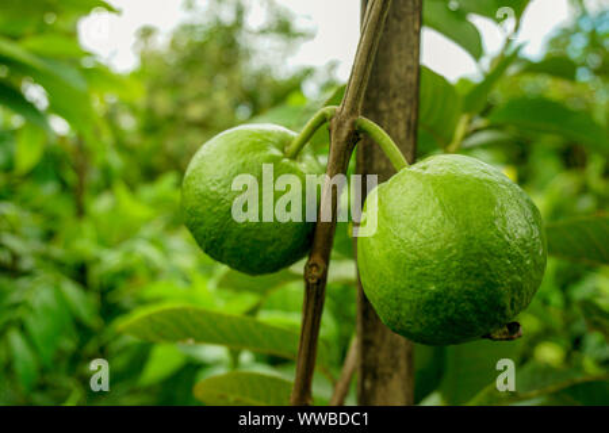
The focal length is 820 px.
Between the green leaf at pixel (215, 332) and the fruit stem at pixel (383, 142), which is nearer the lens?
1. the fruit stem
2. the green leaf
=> 1
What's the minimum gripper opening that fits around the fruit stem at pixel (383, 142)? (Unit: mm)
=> 5 millimeters
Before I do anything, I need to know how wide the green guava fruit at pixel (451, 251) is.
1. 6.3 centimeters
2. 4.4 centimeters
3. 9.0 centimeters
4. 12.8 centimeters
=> 1
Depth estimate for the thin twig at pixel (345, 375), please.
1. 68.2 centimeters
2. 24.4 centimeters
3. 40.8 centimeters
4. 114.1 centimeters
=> 3
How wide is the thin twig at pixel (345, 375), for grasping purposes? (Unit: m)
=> 0.006 meters
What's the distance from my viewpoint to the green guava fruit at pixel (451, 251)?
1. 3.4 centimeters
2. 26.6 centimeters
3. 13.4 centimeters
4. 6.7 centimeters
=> 2
